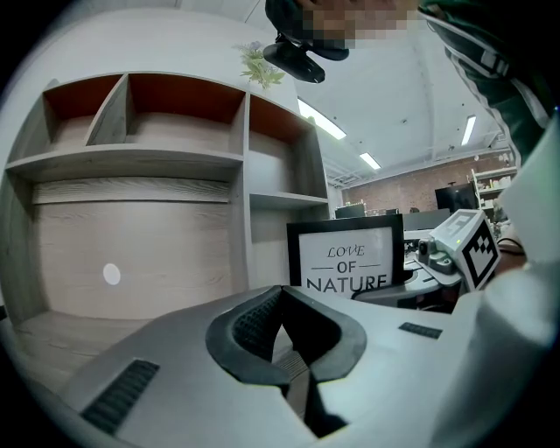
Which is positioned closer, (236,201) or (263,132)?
(236,201)

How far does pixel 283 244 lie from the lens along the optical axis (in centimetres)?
45.2

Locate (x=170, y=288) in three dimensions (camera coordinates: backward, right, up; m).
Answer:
(-0.245, -0.268, -0.158)

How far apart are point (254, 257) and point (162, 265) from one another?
0.244 m

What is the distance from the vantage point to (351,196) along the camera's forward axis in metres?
5.125

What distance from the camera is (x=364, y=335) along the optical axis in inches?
1.68

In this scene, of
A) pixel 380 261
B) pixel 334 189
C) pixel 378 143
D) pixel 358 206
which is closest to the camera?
pixel 380 261

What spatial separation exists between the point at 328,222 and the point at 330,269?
6.3 centimetres

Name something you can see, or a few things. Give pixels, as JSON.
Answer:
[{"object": "small plant", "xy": [260, 62]}]

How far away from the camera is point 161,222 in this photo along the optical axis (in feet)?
0.822

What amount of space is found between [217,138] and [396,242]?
1.616 ft

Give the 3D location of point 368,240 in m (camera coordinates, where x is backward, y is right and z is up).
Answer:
(-0.154, 0.114, -0.023)

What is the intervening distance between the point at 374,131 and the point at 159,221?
381.7 cm

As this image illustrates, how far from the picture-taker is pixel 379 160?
141.41 inches

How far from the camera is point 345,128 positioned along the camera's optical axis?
2.328 m

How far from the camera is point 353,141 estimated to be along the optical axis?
9.040 feet

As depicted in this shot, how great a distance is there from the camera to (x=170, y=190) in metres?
0.259

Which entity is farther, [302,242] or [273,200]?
[273,200]
